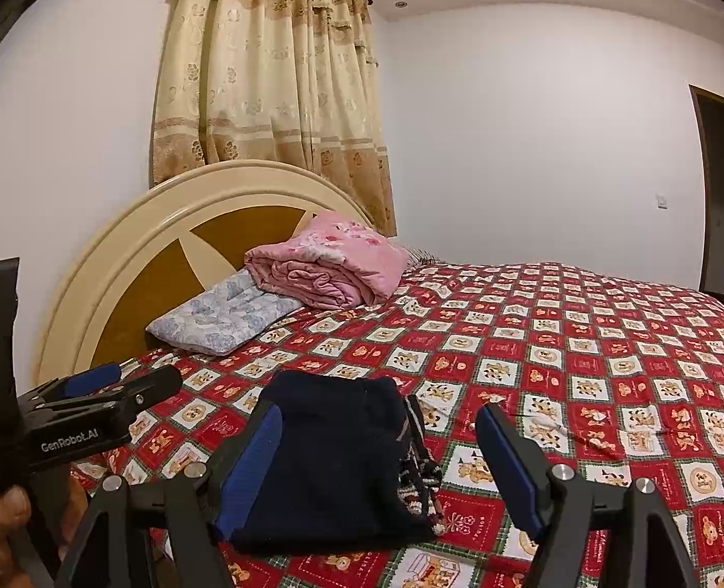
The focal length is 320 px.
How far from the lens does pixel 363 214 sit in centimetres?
175.5

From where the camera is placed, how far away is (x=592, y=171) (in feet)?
5.323

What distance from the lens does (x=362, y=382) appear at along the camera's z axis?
1.522 ft

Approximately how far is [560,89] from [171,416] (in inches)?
104.50

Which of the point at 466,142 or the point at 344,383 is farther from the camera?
the point at 466,142

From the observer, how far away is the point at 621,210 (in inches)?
62.51

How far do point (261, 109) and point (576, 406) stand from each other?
4.694 feet

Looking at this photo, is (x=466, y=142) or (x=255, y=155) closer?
(x=255, y=155)

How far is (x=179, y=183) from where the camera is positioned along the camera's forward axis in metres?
0.846

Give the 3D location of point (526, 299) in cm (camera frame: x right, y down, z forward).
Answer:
(53.9, 0.9, 93.1)

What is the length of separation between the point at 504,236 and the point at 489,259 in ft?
0.682

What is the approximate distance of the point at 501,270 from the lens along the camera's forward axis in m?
1.351

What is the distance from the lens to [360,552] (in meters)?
0.236

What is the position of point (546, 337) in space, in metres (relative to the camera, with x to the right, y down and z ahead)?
(0.439, 0.097, 0.653)

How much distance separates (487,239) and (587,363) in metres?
1.703

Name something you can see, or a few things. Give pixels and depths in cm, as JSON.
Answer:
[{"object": "red patchwork bedspread", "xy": [604, 360], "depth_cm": 52.0}]

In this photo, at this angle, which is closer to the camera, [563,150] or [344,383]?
[344,383]

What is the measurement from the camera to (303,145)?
1359mm
